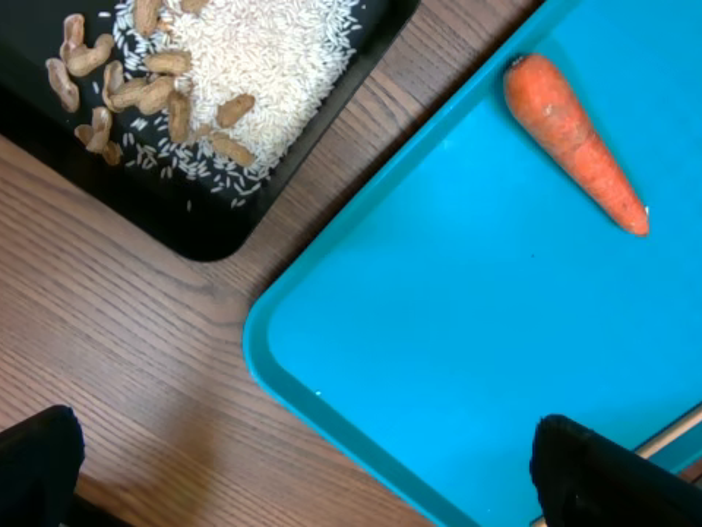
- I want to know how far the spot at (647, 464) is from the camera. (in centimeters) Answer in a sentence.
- The spot at (647, 464) has a depth from the camera of 7.5 cm.
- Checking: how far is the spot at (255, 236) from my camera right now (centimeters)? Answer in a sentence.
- The estimated depth of the spot at (255, 236) from the camera is 28.6 cm.
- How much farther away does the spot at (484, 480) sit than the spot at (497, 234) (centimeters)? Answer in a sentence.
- The range offset of the spot at (484, 480) beyond the spot at (497, 234) is 6.2 cm.
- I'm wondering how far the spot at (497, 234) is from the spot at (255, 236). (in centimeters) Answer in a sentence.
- The spot at (497, 234) lies at a distance from the spot at (255, 236) of about 14.7 cm.
